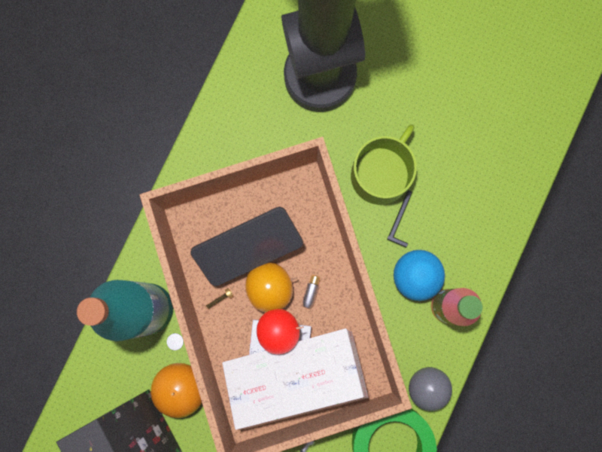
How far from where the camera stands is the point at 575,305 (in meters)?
1.78

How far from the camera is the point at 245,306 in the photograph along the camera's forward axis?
3.629ft

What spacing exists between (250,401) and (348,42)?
0.49 metres

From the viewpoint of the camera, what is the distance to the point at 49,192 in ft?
5.95

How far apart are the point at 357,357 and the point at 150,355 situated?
0.31 m

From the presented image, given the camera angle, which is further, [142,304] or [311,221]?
[311,221]

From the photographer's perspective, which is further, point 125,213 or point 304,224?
point 125,213

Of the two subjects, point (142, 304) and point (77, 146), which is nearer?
point (142, 304)

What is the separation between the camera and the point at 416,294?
1050mm

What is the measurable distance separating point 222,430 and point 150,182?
931 mm

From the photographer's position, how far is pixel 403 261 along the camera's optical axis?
1.06m

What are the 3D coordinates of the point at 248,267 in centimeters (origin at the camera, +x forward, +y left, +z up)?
(106.1, 7.5, -6.0)

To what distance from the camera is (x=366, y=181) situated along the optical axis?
44.22 inches

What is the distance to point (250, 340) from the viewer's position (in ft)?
3.52

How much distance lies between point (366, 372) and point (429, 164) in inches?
12.81

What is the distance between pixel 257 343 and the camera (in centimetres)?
107.2

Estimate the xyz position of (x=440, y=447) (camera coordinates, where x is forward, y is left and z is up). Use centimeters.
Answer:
(174.9, -32.8, -52.1)
